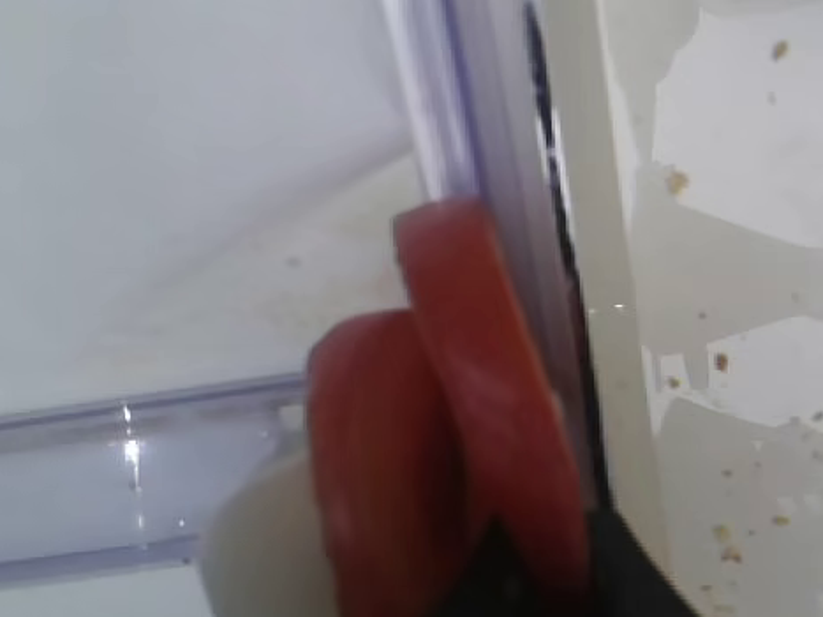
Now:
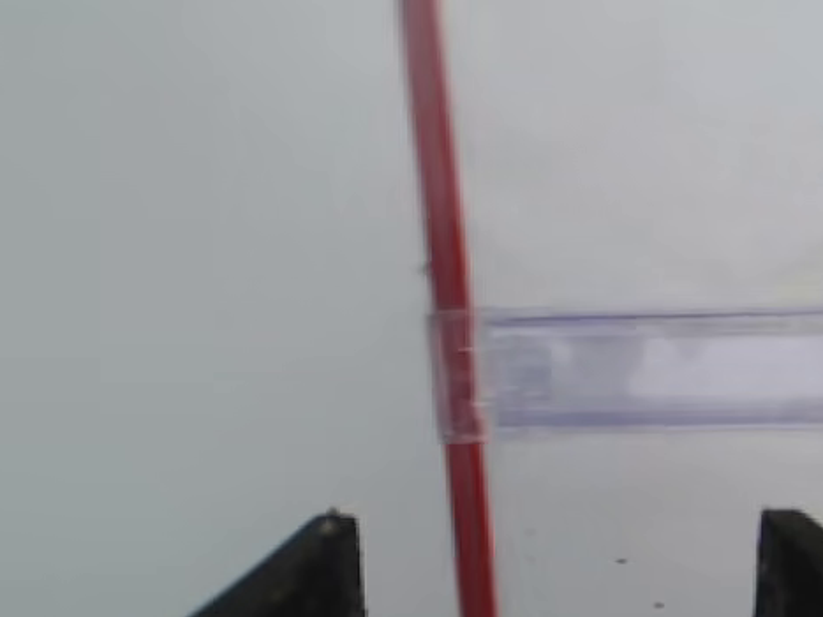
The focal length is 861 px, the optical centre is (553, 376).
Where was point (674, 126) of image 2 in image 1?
out of view
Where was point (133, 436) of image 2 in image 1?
out of view
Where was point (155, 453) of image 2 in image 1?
out of view
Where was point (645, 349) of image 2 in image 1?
out of view
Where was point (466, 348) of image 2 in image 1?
out of view
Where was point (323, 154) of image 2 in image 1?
out of view
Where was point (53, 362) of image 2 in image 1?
out of view
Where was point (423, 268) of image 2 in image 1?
out of view
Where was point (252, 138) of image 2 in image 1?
out of view
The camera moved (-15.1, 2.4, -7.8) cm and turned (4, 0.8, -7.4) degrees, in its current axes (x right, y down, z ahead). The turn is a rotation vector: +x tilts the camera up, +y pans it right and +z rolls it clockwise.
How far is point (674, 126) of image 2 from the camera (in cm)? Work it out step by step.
Match in image 1: out of view, so can't triangulate
Depth by eye ≈ 22.7 cm
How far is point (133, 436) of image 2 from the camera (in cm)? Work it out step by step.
Match in image 1: out of view, so can't triangulate
Depth by eye ≈ 26.1 cm
